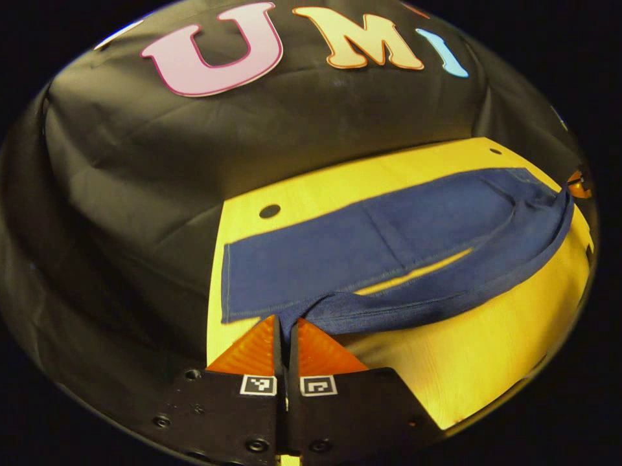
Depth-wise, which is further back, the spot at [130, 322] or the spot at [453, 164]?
Of the pair the spot at [130, 322] and the spot at [453, 164], the one farther out is the spot at [453, 164].

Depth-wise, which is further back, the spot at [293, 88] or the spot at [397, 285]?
Of the pair the spot at [293, 88] and the spot at [397, 285], the one farther out is the spot at [293, 88].

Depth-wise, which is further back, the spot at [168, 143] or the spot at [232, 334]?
Of the pair the spot at [168, 143] and the spot at [232, 334], the one farther out is the spot at [168, 143].

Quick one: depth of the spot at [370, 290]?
The image puts the spot at [370, 290] at a depth of 26.6cm.

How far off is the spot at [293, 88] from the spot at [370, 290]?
Straight-line distance, the spot at [370, 290] to the spot at [293, 88]: 46.9cm.

